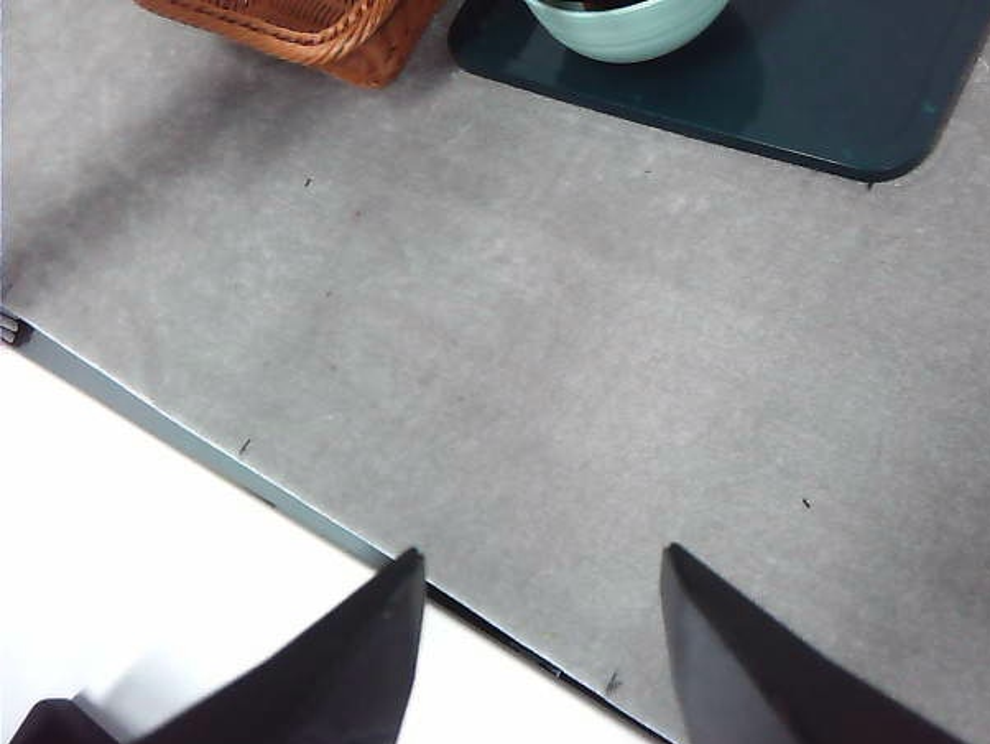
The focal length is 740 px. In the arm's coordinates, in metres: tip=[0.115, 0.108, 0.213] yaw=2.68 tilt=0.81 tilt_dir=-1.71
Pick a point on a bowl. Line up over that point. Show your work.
Bowl: at (625, 25)
Going straight down, the gripper lands at: (693, 643)
Offset right in the image ≈ -0.003 m
Offset up in the image ≈ 0.254 m
Image right, in the arm's axes = (cos(yaw), sin(yaw)) = (cos(2.68), sin(2.68)) = (-0.895, 0.445)
Image up, in the arm's axes = (-sin(yaw), cos(yaw)) = (-0.445, -0.895)
Move = offset right × image right + offset up × image up = -0.003 × (-0.895, 0.445) + 0.254 × (-0.445, -0.895) = (-0.110, -0.229) m
Target = tip + move = (0.115, 0.108) + (-0.110, -0.229) = (0.005, -0.121) m
Distance to move = √((-0.110)² + (-0.229)²) = 0.254 m
Lined up before moving (within 0.02 m)? 0.254 ≥ 0.02, so no
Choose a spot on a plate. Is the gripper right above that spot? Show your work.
Plate: at (823, 84)
Going straight down, the gripper lands at: (693, 643)
Offset right in the image ≈ 0.081 m
Offset up in the image ≈ 0.253 m
Image right, in the arm's axes = (cos(yaw), sin(yaw)) = (cos(2.68), sin(2.68)) = (-0.895, 0.445)
Image up, in the arm's axes = (-sin(yaw), cos(yaw)) = (-0.445, -0.895)
Move = offset right × image right + offset up × image up = 0.081 × (-0.895, 0.445) + 0.253 × (-0.445, -0.895) = (-0.185, -0.190) m
Target = tip + move = (0.115, 0.108) + (-0.185, -0.190) = (-0.070, -0.082) m
Distance to move = √((-0.185)² + (-0.190)²) = 0.265 m
Lined up (within 0.02 m)? 0.265 ≥ 0.02, so no
